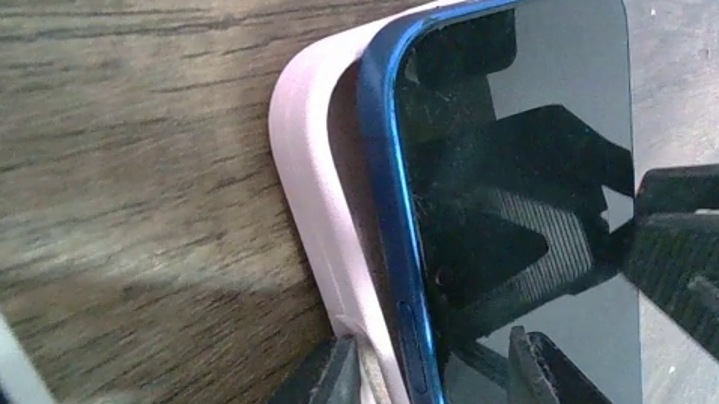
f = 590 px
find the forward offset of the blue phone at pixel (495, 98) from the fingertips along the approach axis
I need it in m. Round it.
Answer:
0.02m.
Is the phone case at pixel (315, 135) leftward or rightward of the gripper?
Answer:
Left.
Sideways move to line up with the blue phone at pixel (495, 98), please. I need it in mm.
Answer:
Right: 10mm.
